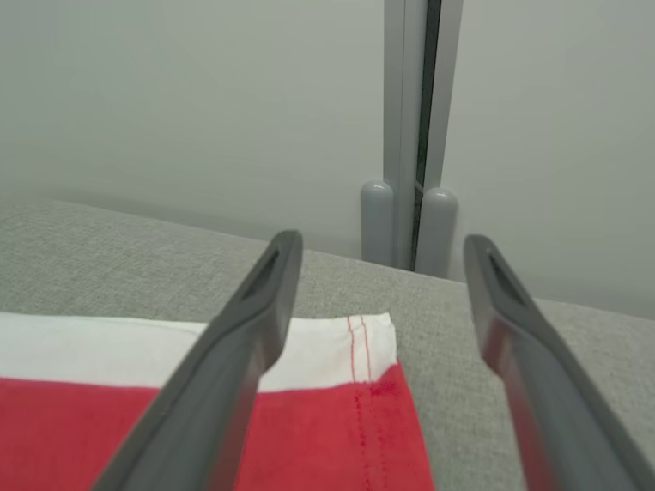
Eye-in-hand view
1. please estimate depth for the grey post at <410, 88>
38.5 centimeters
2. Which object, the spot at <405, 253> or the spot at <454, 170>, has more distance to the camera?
the spot at <405, 253>
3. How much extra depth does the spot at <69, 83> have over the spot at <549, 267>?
9.4 centimeters
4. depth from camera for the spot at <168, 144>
52.9 centimeters
